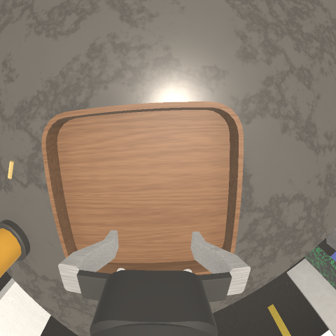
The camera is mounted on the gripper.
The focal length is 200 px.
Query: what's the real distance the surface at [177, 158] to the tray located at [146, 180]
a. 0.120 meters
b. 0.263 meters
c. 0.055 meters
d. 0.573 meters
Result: c
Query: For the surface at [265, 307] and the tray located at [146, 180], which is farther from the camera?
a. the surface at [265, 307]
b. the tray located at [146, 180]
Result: a
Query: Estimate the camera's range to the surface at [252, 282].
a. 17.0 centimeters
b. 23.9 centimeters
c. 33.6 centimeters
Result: c
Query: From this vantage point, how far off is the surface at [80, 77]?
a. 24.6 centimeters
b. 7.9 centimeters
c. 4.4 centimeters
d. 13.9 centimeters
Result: a
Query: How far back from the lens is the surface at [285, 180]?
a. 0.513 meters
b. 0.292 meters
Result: b
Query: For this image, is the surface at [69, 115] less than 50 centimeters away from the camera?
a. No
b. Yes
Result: b
